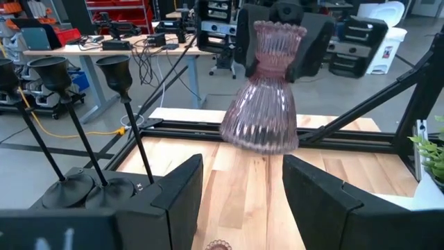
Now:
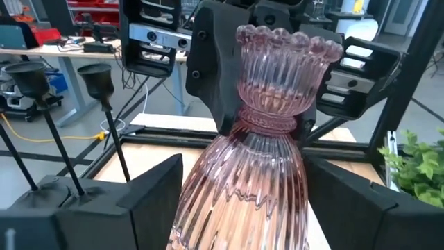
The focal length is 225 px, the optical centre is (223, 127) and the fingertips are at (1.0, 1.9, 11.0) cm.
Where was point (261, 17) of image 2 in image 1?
[281, 9]
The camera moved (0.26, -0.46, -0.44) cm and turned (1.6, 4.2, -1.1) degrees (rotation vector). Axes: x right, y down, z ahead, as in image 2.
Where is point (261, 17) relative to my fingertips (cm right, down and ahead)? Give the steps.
Same point in image 1: (281, 9)
Lens distortion: small
Without the rotation = (281, 9) rotated by (-1.6, -4.2, 1.1) degrees = (265, 20)
Shift in x = 265 - 261 = 4 px, too small to triangulate
Depth by eye ~ 14.5 cm
Right of the camera = (x - centre x) * depth / focal length = (261 - 223) * 14.5 / 225 = 2.4 cm
Down from the camera = (y - centre y) * depth / focal length = (17 - 127) * 14.5 / 225 = -7.1 cm
From the fingertips = (right, down, depth) - fingertips = (2.4, -7.1, 14.5) - (1.0, 1.9, 11.0) = (1.4, -9.0, 3.5) cm
Would closing now pinch that exact spot? no
